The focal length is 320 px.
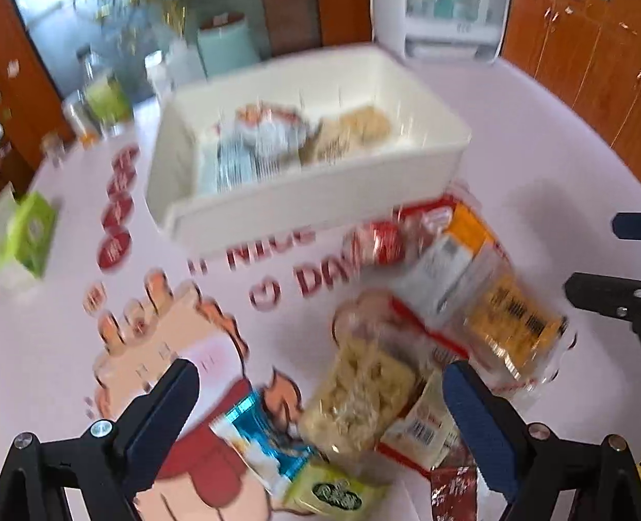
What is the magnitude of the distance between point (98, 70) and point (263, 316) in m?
0.558

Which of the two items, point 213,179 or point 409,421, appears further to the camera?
point 213,179

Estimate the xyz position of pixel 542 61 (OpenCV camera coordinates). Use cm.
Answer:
(141.9, -130.1, 135.8)

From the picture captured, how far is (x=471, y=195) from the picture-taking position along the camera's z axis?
0.338 m

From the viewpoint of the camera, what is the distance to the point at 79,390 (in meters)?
0.244

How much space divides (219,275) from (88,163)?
41.7 cm

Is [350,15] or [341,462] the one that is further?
[350,15]

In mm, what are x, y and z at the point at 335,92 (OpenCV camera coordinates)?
(23, -252, 426)

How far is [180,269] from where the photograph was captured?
31.2 centimetres

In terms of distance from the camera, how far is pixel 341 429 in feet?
0.629

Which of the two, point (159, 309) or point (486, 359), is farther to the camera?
point (159, 309)

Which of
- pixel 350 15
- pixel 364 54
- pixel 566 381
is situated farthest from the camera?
pixel 350 15

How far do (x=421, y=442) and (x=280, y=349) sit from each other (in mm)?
138

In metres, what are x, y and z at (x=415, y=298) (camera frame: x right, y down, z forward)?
(0.080, 0.031, 0.255)

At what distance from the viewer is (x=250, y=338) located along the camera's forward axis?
26.8 centimetres

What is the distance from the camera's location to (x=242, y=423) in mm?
211

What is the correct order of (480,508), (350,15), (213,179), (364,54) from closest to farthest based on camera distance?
1. (480,508)
2. (213,179)
3. (364,54)
4. (350,15)

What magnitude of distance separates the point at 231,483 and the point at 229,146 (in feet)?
1.176

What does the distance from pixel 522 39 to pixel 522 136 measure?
6.280ft

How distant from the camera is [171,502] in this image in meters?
0.189

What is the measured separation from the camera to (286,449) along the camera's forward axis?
0.641ft

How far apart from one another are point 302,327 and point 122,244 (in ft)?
0.831

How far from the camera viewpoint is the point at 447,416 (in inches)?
7.82
